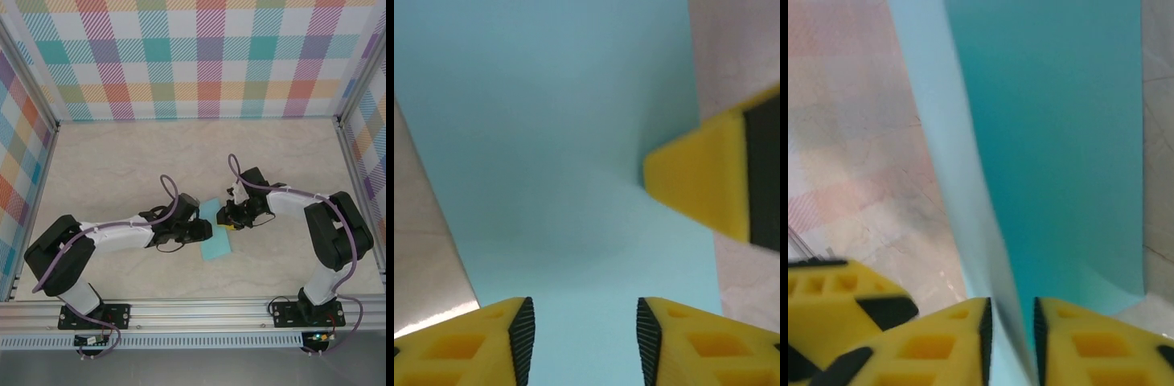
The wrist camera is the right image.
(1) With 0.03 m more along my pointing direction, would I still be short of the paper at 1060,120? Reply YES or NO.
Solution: NO.
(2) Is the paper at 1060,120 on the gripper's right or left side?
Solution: Right.
